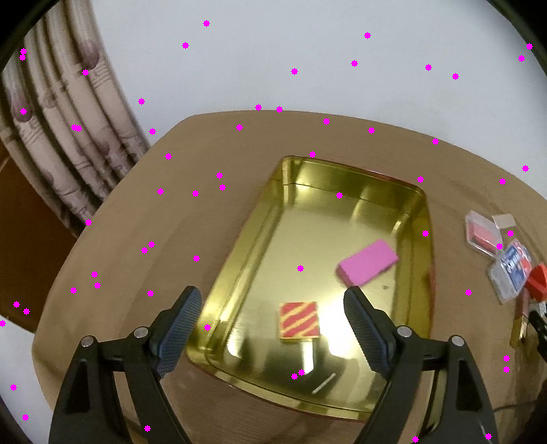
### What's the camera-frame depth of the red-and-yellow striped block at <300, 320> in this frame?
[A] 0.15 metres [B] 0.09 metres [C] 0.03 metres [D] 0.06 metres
[A]

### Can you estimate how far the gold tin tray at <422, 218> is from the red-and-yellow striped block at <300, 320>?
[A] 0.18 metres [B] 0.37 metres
[A]

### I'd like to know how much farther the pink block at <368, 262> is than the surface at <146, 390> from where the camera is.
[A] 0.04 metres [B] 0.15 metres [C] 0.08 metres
[B]

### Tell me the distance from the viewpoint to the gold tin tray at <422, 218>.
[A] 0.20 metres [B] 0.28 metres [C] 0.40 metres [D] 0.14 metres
[A]

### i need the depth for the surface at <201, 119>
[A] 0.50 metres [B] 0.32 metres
[A]

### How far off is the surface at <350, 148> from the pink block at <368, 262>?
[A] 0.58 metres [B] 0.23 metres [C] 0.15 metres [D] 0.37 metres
[B]

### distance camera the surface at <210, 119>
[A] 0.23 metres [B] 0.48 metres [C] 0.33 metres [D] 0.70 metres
[B]

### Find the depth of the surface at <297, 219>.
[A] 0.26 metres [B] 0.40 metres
[A]

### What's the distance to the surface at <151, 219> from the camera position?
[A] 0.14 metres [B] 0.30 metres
[B]

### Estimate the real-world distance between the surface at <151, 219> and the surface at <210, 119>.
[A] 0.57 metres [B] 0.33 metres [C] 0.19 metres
[B]

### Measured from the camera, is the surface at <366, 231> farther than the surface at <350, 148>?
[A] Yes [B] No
[B]

